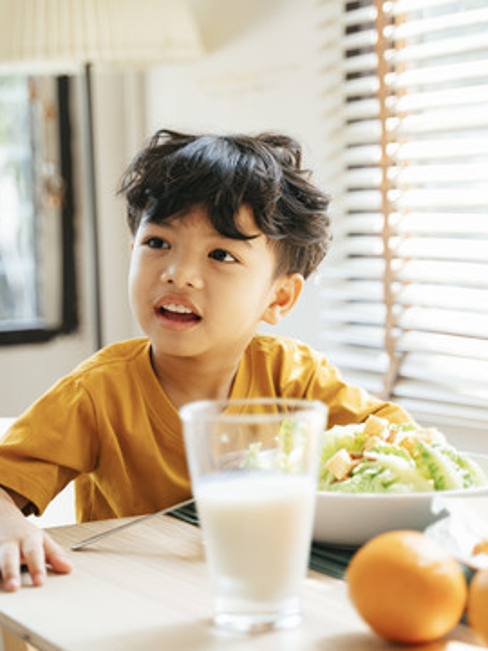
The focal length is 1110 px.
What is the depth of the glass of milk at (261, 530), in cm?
84.0
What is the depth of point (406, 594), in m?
0.802
